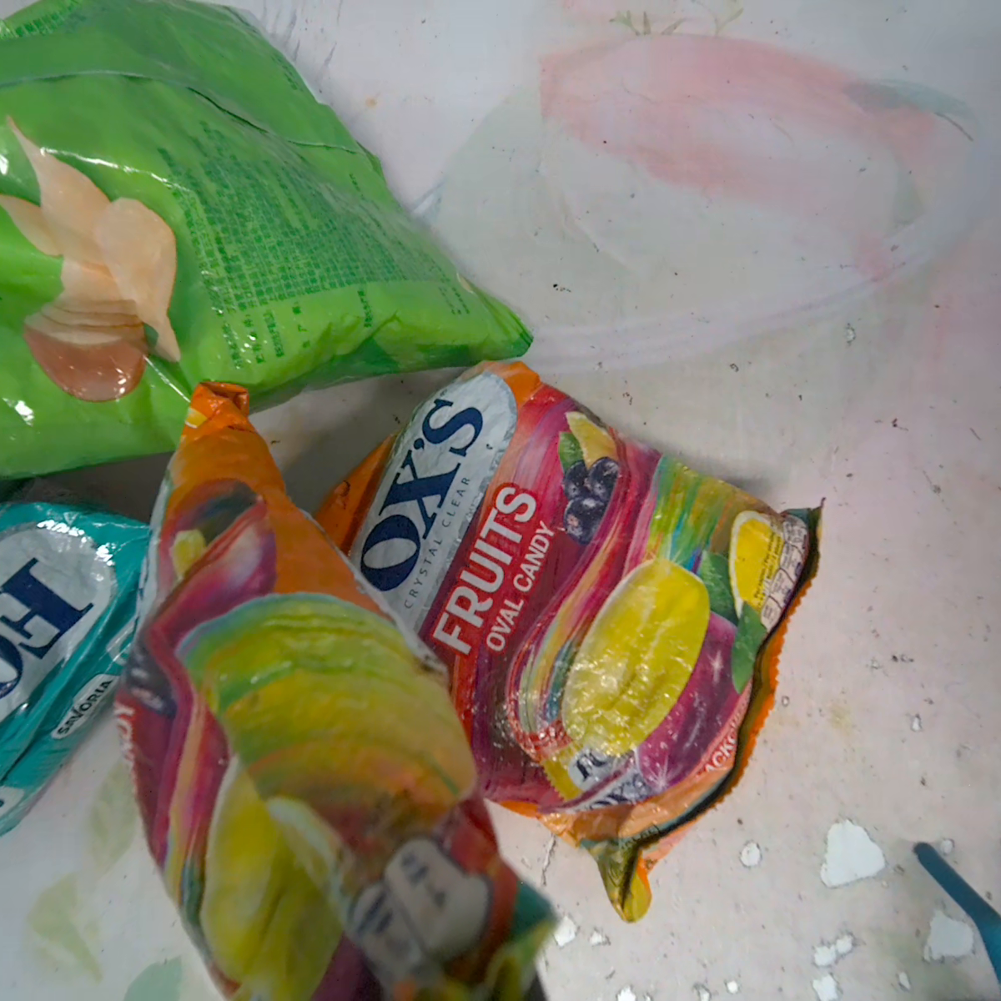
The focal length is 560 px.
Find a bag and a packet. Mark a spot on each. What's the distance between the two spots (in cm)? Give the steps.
Bag: pixel (41, 217), depth ≈ 12.1 cm
Packet: pixel (596, 581), depth ≈ 15.1 cm
Difference across the image ≈ 14.8 cm
Depth difference = 15.1 - 12.1 = 3.0 cm
Distance = √(difference across the image² + depth difference²) = √(14.8² + 3.0²) = 15.1 cm
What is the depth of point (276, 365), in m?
0.138
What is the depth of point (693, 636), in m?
0.151
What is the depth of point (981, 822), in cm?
18.1
